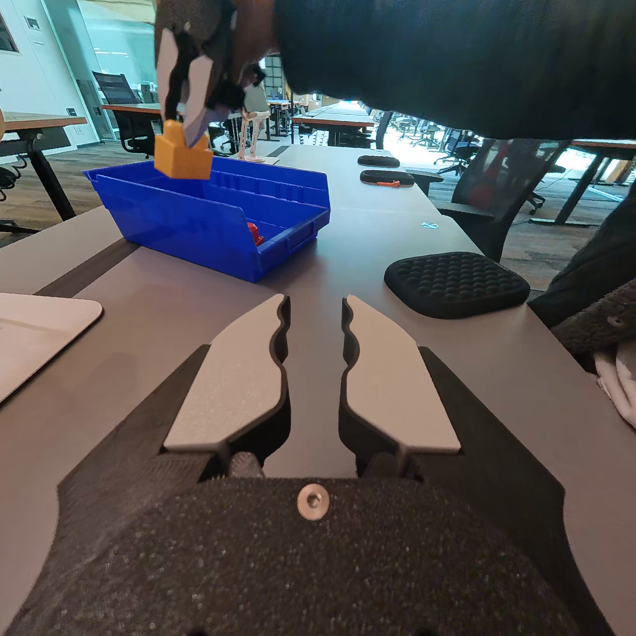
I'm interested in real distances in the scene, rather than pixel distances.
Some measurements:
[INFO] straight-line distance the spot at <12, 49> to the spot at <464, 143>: 253.3 in
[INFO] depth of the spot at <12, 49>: 142.0 in
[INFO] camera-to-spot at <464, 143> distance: 157.7 in
